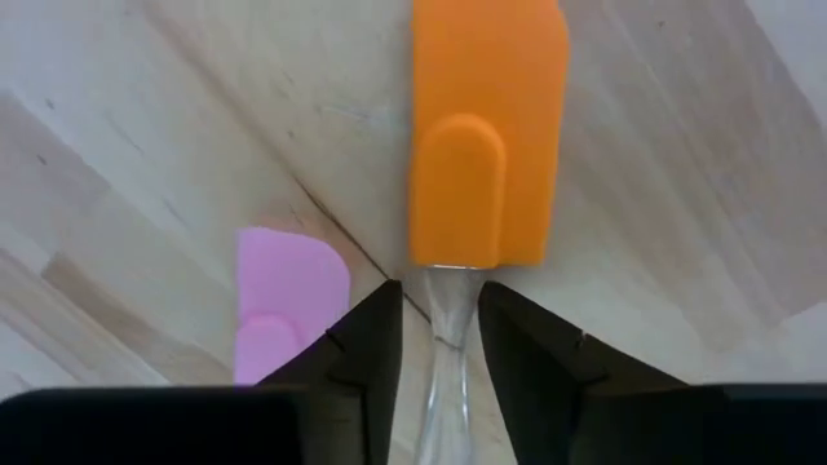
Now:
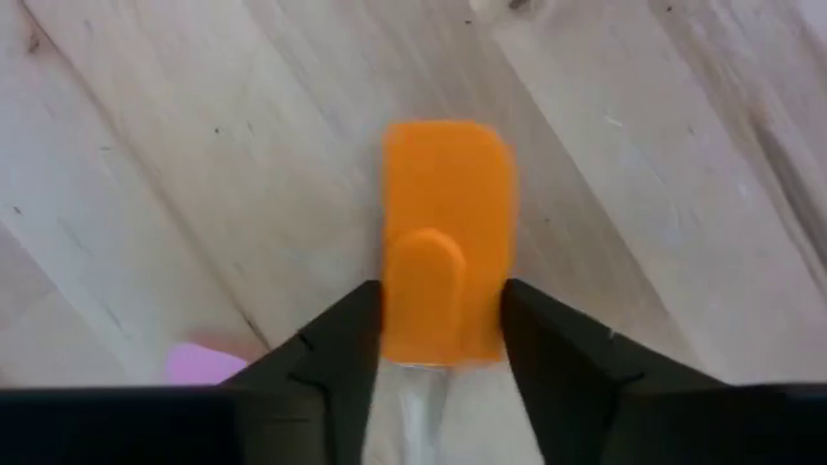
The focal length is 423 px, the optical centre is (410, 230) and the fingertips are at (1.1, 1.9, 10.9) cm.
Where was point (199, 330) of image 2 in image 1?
[262, 211]
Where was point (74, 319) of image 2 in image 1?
[138, 216]
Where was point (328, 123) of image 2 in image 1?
out of view
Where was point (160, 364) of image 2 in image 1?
[230, 252]
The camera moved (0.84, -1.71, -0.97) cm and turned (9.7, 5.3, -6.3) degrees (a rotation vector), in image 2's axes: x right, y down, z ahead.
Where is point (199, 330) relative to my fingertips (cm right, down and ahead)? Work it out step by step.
In image 1: (262, 211)
Lens distortion: small
Corrected for the turn = (262, 211) rotated by (-9.7, -5.3, 6.3) degrees = (215, 264)
Parallax in y = 264 - 330 = -66 px
Pixels from centre = 264 - 230 = 34 px
Depth = (focal length × move down - pixels from centre × move ahead) / parallax = (423 × (-1.71) - 34 × (-0.97)) / (-66) = (-723.33 - (-32.98)) / (-66) = -690.35 / (-66) = 10.5 cm
Right of the camera = (x - centre x) × depth / focal length = (199 - 410) × 10.5 / 423 = -5.2 cm
Down from the camera = (y - centre y) × depth / focal length = (330 - 230) × 10.5 / 423 = 2.5 cm
From the fingertips = (right, down, depth) - fingertips = (-5.2, 2.5, 10.5) - (1.1, 1.9, 10.9) = (-6.3, 0.6, -0.4) cm
Is that point where the fingertips would close? no
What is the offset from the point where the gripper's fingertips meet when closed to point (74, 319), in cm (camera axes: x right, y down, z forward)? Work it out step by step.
In image 1: (138, 216)
Lens distortion: small
Corrected for the turn = (138, 216) rotated by (-9.7, -5.3, 6.3) degrees = (78, 255)
Parallax in y = 255 - 319 = -64 px
Pixels from centre = 255 - 230 = 25 px
Depth = (focal length × move down - pixels from centre × move ahead) / parallax = (423 × (-1.71) - 25 × (-0.97)) / (-64) = (-723.33 - (-24.25)) / (-64) = -699.08 / (-64) = 10.9 cm
Right of the camera = (x - centre x) × depth / focal length = (74 - 410) × 10.9 / 423 = -8.7 cm
Down from the camera = (y - centre y) × depth / focal length = (319 - 230) × 10.9 / 423 = 2.3 cm
From the fingertips = (right, down, depth) - fingertips = (-8.7, 2.3, 10.9) - (1.1, 1.9, 10.9) = (-9.8, 0.4, 0.0) cm
Is that point where the fingertips would close? no
